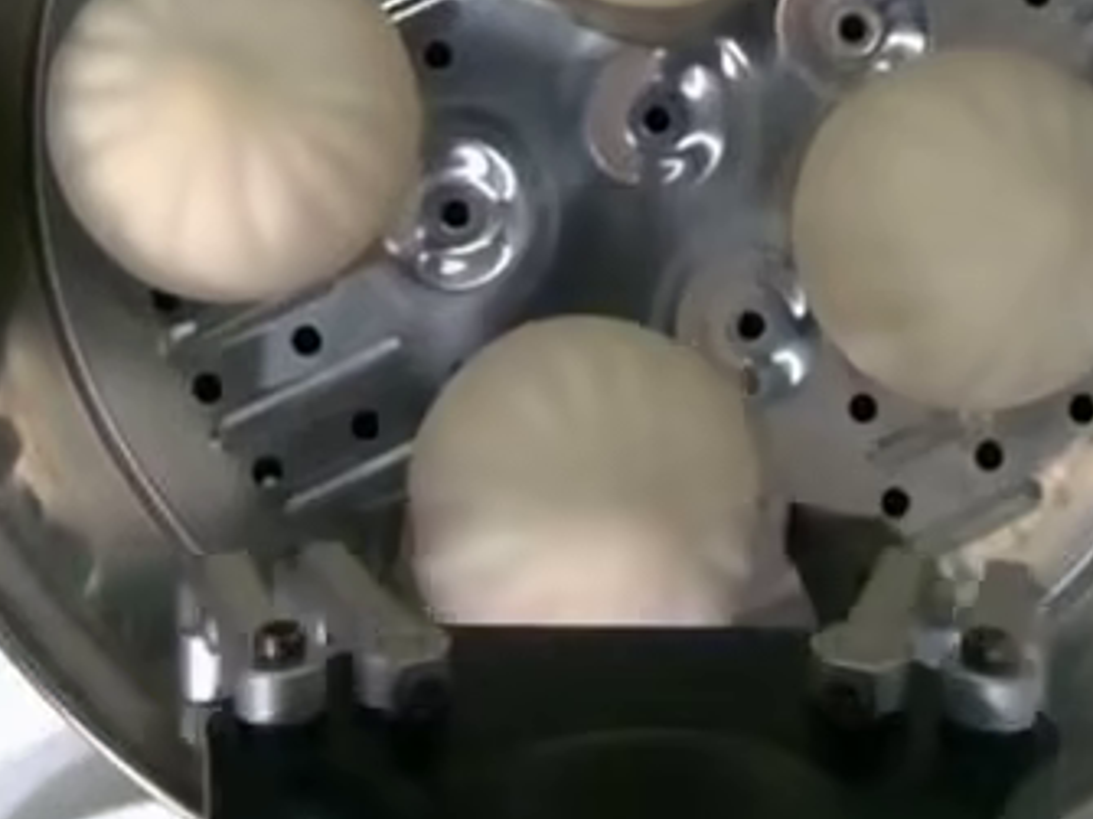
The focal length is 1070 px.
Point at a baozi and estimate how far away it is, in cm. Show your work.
Pixel: (588, 468)
Opposite edges: (409, 471), (765, 471)
Size in the image = 765 - 409 = 356 px
Physical size ≈ 7.8 cm
Depth = focal length · physical size / size in the image = 1070 · 7.8 / 356 = 23.4 cm
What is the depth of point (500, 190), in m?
0.245
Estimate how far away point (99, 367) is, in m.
0.231
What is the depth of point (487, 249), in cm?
24.4
